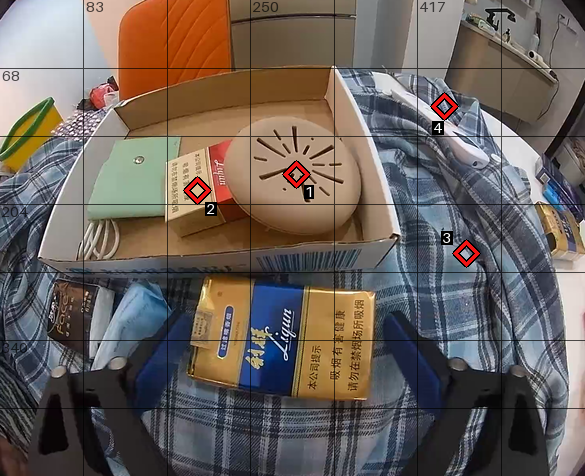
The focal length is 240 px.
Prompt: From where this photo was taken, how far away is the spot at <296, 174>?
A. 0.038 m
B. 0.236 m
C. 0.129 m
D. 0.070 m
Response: C

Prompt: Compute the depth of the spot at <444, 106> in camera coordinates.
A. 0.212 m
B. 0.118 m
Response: A

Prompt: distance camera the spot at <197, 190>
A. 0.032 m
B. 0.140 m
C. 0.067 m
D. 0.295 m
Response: B

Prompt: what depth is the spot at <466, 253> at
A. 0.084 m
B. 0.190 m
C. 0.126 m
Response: C

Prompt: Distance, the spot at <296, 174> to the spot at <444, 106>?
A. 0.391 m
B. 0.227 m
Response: B

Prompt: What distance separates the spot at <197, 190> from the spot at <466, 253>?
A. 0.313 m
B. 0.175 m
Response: B

